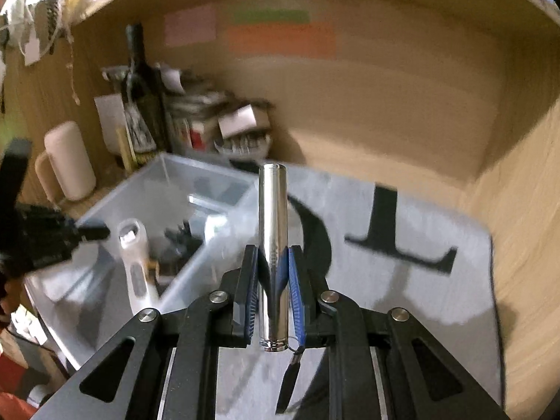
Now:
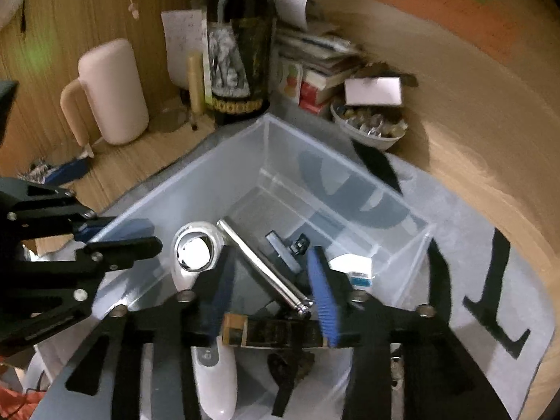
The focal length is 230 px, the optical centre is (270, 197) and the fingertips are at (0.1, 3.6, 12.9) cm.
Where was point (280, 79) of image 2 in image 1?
[177, 133]
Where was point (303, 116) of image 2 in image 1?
[196, 154]
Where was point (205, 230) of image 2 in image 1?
[133, 222]
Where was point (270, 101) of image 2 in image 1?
[172, 149]
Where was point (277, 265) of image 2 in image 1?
[179, 240]
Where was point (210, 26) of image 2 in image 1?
[125, 106]
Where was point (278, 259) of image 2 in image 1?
[179, 237]
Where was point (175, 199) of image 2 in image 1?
[115, 212]
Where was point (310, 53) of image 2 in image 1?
[189, 109]
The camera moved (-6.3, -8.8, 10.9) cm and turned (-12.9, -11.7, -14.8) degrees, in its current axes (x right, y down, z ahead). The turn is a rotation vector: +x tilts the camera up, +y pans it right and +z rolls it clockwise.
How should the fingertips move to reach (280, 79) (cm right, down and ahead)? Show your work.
Match in image 1: (177, 133)
Lens distortion: too large to triangulate
Depth by eye ≈ 27.6 cm
Right of the camera ≈ 1.2 cm
Down from the camera ≈ -15.6 cm
From the fingertips = (right, down, depth) − fingertips = (1.2, -15.6, 27.6) − (0.1, 3.6, 12.9) = (1.1, -19.2, 14.7) cm
Is that point where the fingertips would close? no
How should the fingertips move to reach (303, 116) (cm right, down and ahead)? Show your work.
Match in image 1: (196, 154)
Lens distortion: too large to triangulate
Depth by eye ≈ 27.9 cm
Right of the camera ≈ 4.2 cm
Down from the camera ≈ -10.3 cm
From the fingertips = (right, down, depth) − fingertips = (4.2, -10.3, 27.9) − (0.1, 3.6, 12.9) = (4.1, -13.9, 15.0) cm
Is that point where the fingertips would close? no
